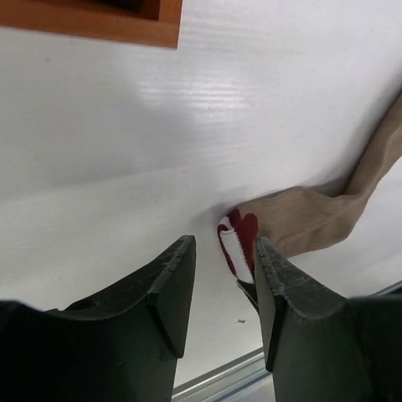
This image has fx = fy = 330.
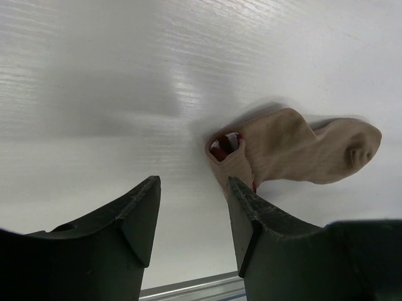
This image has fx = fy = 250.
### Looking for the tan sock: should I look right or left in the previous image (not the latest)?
Right

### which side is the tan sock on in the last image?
Right

